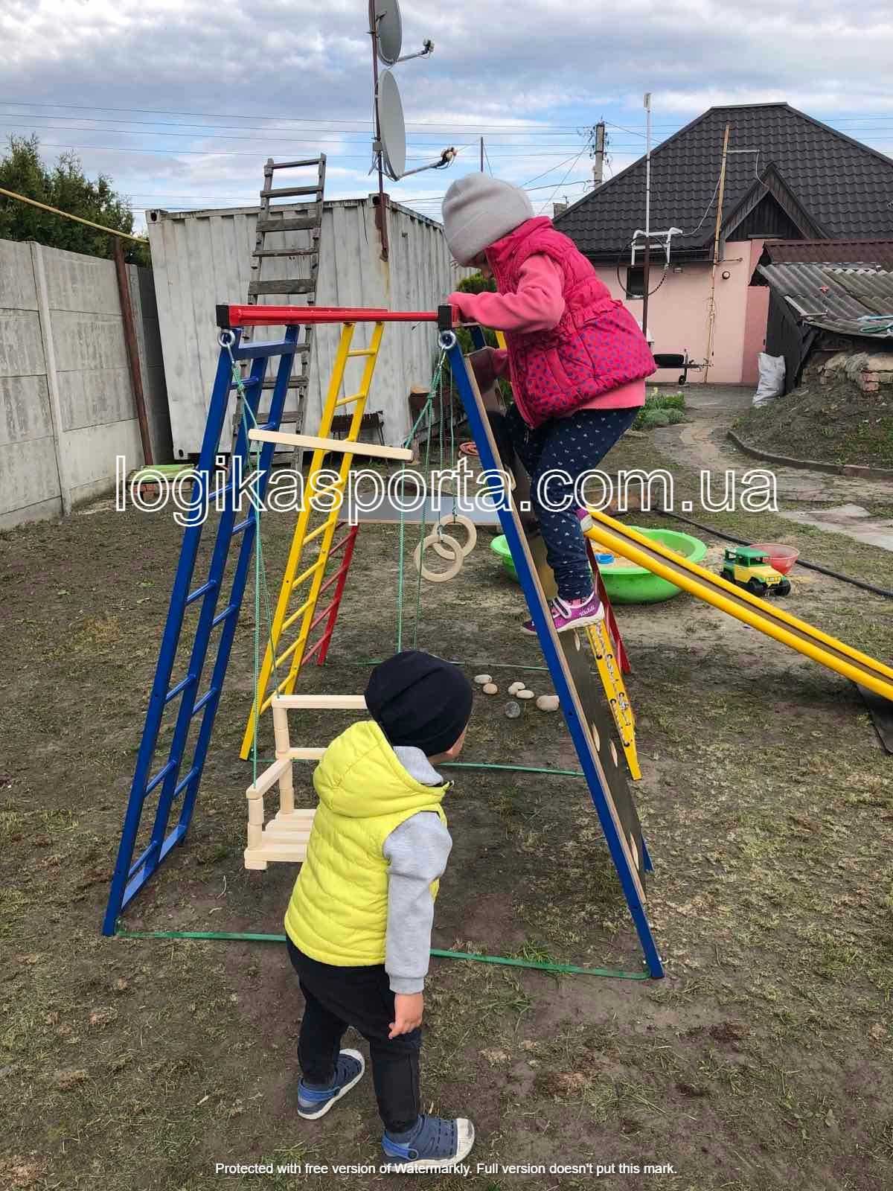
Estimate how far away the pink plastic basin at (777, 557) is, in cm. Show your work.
Endpoints: (751, 544), (792, 569)
Actual size ≈ 30.6 cm
Size in pixels = √((792 − 751)² + (569 − 544)²) = 48 px
Focal length ≈ 900 px
Depth = focal length × actual size ÷ size in pixels = 900 × 30.6 ÷ 48 = 573.8 cm
